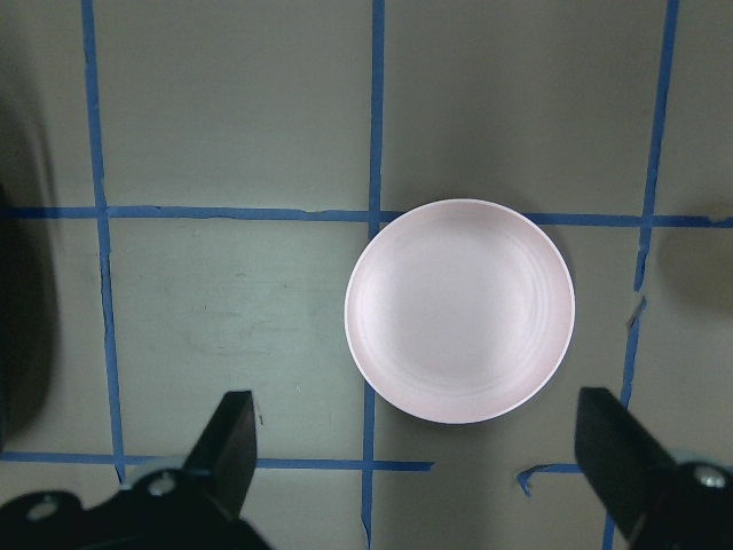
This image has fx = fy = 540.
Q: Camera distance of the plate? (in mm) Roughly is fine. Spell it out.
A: four hundred eighty-two millimetres
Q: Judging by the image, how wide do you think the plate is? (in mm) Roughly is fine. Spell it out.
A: one hundred ninety-six millimetres
